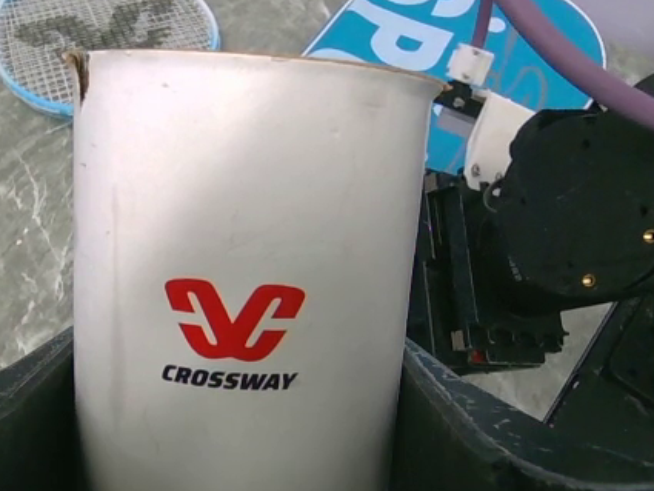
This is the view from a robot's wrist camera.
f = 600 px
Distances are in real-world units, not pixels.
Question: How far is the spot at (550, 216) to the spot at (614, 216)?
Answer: ~19mm.

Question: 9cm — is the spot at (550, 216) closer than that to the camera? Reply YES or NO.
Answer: NO.

